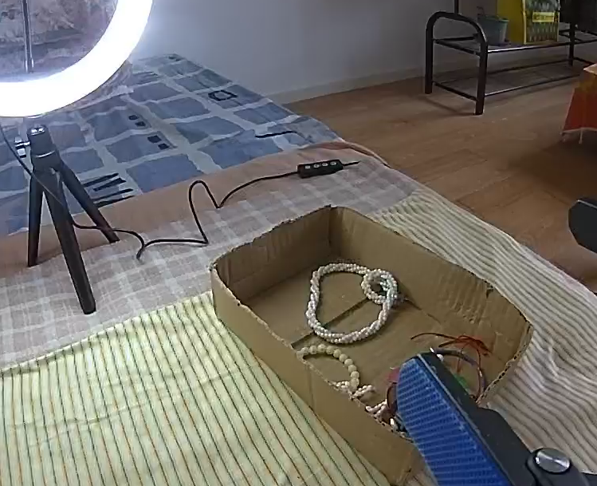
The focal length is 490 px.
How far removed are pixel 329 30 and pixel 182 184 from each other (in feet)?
4.993

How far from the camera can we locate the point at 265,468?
34.1 cm

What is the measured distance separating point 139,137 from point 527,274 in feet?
2.491

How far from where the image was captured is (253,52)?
1.829 meters

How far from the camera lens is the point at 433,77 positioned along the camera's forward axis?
222.9cm

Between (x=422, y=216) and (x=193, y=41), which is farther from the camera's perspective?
(x=193, y=41)

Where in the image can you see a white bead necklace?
(349, 301)

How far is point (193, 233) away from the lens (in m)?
0.608

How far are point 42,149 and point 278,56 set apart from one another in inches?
62.79

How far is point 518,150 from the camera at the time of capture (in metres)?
1.603

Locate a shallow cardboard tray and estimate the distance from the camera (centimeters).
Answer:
(269, 289), 50.5 centimeters

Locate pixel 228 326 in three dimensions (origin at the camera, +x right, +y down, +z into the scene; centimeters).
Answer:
(-6.5, 7.9, 45.9)

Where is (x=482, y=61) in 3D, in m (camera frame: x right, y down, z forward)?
(0.761, -0.690, 1.767)

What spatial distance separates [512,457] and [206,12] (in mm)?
1838

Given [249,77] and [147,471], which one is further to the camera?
[249,77]

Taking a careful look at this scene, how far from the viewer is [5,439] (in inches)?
13.33

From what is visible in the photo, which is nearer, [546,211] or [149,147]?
[149,147]

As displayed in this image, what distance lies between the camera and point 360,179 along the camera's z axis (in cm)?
71.3

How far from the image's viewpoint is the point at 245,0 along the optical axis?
1706 mm
